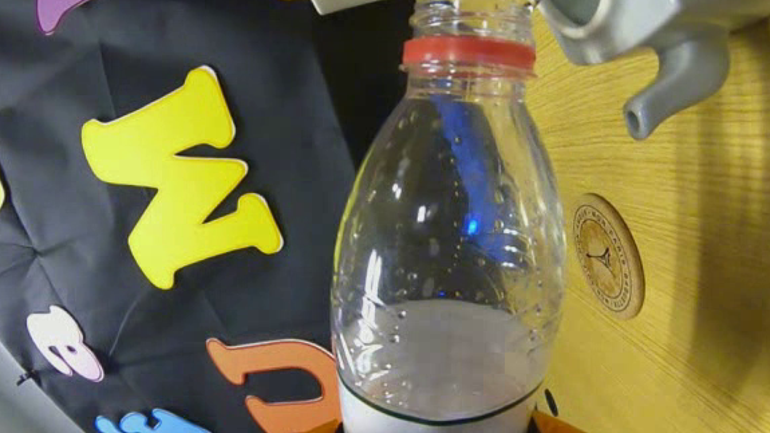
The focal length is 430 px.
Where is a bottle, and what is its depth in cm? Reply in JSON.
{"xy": [449, 250], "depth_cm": 8.8}
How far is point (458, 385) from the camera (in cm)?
9.2
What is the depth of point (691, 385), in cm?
23.4
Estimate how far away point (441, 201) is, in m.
0.088
